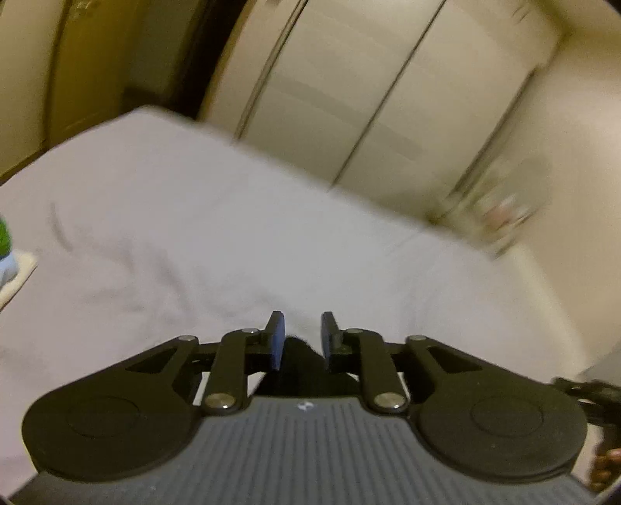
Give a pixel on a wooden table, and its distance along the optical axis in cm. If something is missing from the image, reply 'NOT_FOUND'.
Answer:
NOT_FOUND
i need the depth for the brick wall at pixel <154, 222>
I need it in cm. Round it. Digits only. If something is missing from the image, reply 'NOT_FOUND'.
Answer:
NOT_FOUND
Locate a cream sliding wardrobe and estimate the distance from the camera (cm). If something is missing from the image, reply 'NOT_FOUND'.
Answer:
<369, 97>, 172 centimeters
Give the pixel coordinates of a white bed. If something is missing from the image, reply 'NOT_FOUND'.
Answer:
<194, 233>
